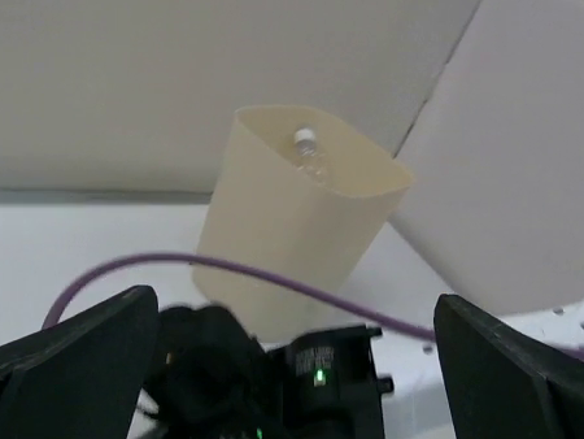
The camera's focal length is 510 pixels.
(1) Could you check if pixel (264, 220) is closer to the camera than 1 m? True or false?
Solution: True
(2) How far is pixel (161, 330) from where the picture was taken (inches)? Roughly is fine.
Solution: Roughly 12 in
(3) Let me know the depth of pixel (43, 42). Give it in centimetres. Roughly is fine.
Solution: Roughly 68 cm
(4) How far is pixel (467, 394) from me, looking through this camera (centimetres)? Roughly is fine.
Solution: Roughly 11 cm
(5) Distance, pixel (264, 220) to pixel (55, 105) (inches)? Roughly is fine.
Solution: Roughly 14 in
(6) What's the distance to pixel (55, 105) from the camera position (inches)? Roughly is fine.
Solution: Roughly 29 in
